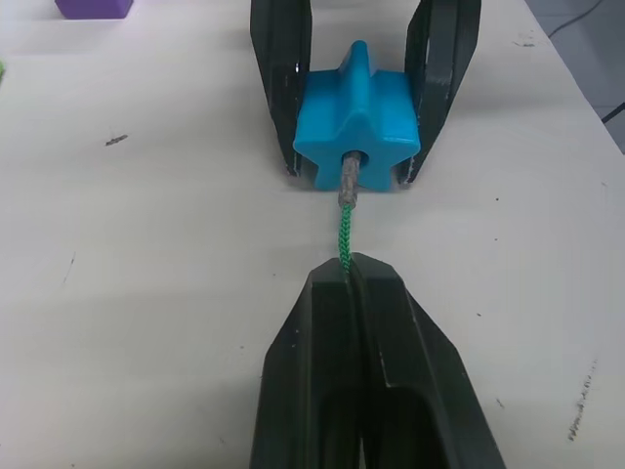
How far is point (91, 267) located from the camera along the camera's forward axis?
0.348 feet

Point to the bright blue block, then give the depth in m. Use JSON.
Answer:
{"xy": [355, 113], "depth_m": 0.092}

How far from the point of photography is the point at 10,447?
0.084 metres

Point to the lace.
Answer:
(344, 233)

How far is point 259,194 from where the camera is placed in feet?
0.383

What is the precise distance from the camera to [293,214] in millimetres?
112

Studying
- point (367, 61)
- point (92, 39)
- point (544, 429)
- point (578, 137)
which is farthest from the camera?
point (92, 39)

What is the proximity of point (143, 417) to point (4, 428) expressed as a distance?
3.2cm

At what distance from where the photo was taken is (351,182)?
10.3 centimetres

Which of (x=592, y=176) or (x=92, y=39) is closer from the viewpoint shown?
(x=592, y=176)

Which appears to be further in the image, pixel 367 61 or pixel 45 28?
pixel 45 28

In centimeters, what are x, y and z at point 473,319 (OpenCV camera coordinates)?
(3.9, 2.2, 9.4)

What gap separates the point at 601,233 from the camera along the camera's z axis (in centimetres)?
10.6

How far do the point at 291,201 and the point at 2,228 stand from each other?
0.291 feet

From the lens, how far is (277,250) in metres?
0.106

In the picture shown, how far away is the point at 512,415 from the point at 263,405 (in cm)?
5.8

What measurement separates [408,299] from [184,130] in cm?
9.8

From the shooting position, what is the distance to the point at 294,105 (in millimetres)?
104

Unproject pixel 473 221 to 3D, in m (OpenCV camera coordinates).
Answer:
(0.045, -0.003, 0.109)
